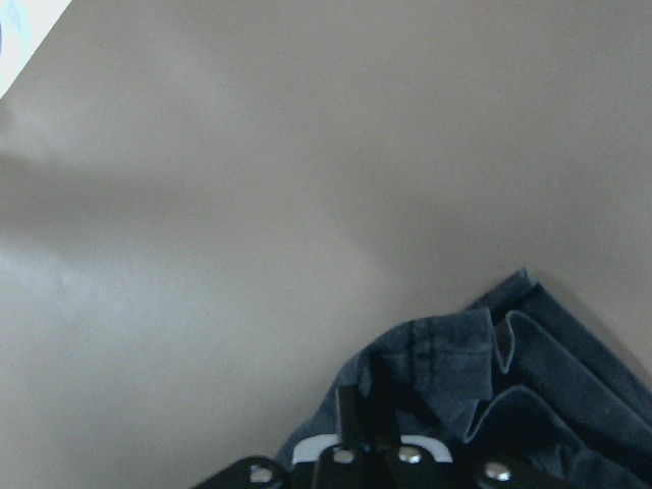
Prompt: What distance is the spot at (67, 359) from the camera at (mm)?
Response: 271mm

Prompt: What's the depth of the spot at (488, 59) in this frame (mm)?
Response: 221mm

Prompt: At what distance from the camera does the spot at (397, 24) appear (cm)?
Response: 24.7cm

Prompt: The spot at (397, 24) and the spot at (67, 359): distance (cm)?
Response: 26.1cm

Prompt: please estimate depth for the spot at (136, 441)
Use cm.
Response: 23.9cm

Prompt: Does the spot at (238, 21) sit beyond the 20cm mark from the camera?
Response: Yes

